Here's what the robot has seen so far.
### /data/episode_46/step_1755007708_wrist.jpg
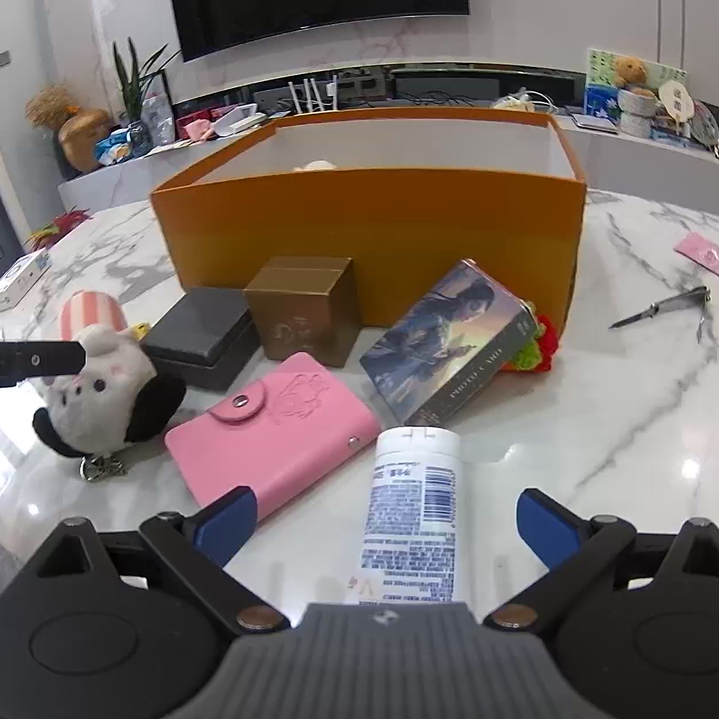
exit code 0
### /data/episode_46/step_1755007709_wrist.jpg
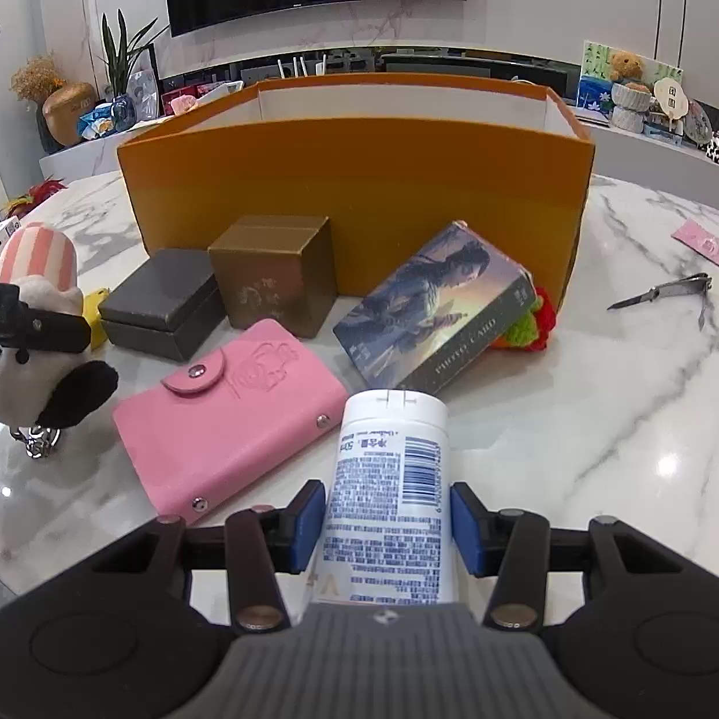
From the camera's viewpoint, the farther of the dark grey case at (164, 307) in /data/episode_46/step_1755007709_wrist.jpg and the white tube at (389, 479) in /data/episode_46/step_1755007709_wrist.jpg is the dark grey case.
